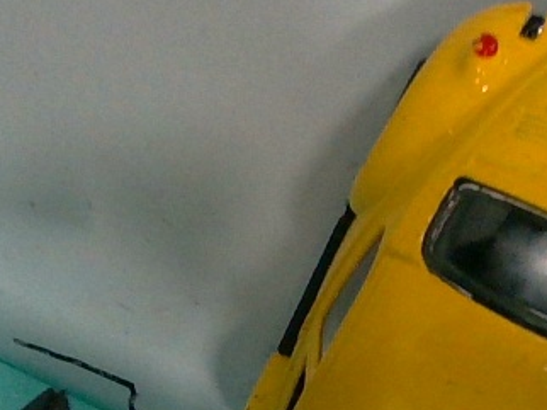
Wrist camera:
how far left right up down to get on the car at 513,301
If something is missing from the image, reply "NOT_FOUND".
0.019 metres to the right, 0.028 metres up
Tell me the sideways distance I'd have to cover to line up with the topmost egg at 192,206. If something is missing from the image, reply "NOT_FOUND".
NOT_FOUND
